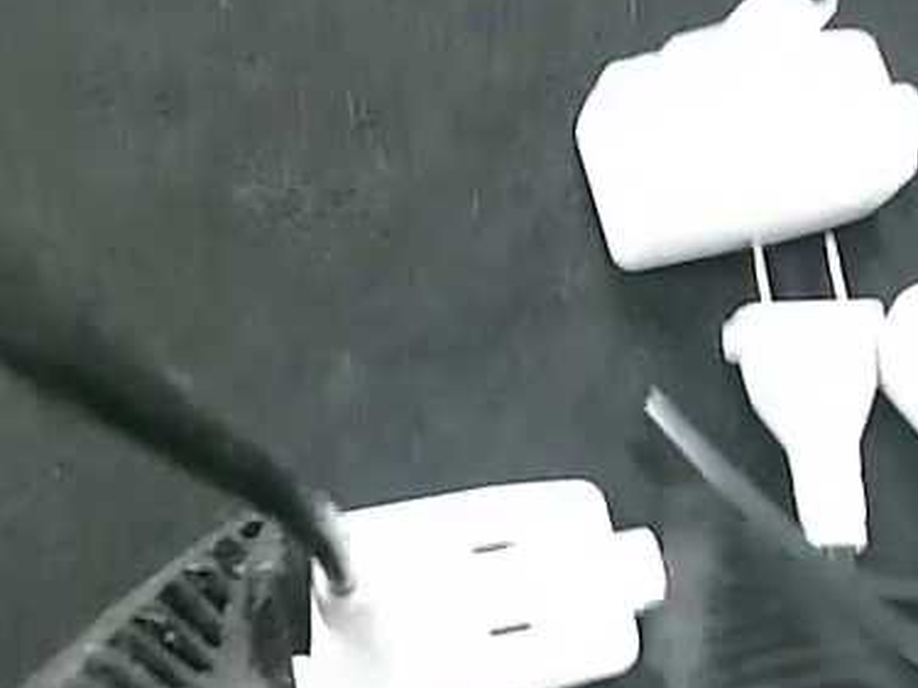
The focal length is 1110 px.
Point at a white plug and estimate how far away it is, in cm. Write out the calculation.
Location: (767, 128)
Endpoints: (601, 221), (881, 54)
Apparent size = √((881 - 601)² + (221 - 54)²) = 326 px
Actual size ≈ 5.2 cm
Depth = focal length · actual size / apparent size = 1110 · 5.2 / 326 = 17.7 cm
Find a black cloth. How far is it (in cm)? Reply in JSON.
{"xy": [263, 67], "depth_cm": 19.9}
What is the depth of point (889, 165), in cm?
18.0
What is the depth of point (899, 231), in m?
0.195
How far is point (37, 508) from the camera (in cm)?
18.0
